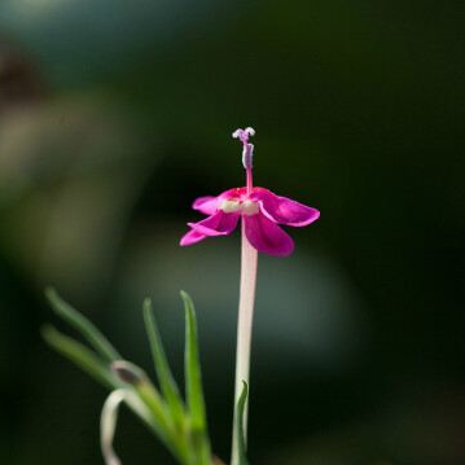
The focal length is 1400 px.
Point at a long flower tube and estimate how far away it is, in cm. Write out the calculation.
Pixel: (253, 241)
Edges: (232, 464), (253, 130)
Span in pixels = sqrt((253 - 232)**2 + (464 - 130)**2) = 335 px
True span ~ 4.4 cm
Distance from the camera = focal length * true span / span in pixels = 1400 * 4.4 / 335 = 18.4 cm
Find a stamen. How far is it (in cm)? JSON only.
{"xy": [246, 145], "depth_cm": 19.2}
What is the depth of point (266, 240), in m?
0.182
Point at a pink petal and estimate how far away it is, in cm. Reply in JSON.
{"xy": [286, 209], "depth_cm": 18.1}
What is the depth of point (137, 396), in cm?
21.4
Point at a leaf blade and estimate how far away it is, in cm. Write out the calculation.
Pixel: (193, 369)
Edges: (187, 293), (200, 431)
Span in pixels = sqrt((200 - 187)**2 + (431 - 293)**2) = 139 px
True span ~ 2.0 cm
Distance from the camera = focal length * true span / span in pixels = 1400 * 2.0 / 139 = 20.1 cm
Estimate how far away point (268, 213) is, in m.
0.182
